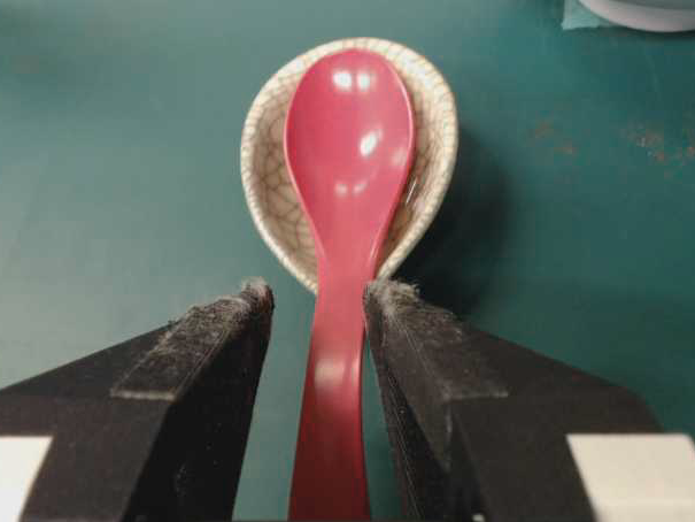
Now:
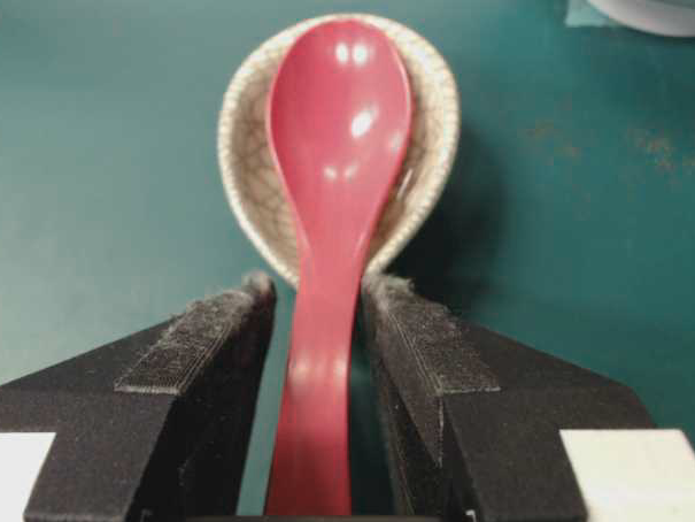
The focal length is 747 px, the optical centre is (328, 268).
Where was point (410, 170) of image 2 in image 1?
[416, 179]
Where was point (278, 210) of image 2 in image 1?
[298, 223]
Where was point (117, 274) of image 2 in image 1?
[158, 289]
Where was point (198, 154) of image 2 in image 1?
[225, 175]
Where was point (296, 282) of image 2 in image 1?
[315, 288]
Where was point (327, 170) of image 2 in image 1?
[339, 187]
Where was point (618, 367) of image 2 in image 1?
[616, 349]
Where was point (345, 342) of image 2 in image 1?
[358, 344]
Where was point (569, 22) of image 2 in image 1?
[565, 25]
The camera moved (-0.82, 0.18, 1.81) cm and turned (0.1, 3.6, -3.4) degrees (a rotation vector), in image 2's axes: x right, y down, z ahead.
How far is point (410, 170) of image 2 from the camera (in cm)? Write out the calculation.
Same point in image 1: (416, 179)
Lens distortion: small
With the camera's turn undone = (416, 179) rotated by (-0.1, -3.6, 3.4) degrees = (374, 185)
Shift in x = 374 - 410 = -36 px
Pixels from centre = 374 - 328 = 46 px
Depth = (focal length × move right - pixels from centre × move ahead) / shift = (747 × (-0.82) - 46 × 1.81) / (-36) = (-612.54 - 83.26) / (-36) = -695.8 / (-36) = 19.3 cm
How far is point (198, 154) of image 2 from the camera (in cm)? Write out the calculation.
Same point in image 1: (225, 175)
Lens distortion: small
With the camera's turn undone = (225, 175) rotated by (-0.1, -3.6, 3.4) degrees = (182, 168)
Shift in x = 182 - 198 = -16 px
Pixels from centre = 182 - 328 = -146 px
Depth = (focal length × move right - pixels from centre × move ahead) / shift = (747 × (-0.82) - (-146) × 1.81) / (-16) = (-612.54 - (-264.26)) / (-16) = -348.28 / (-16) = 21.8 cm
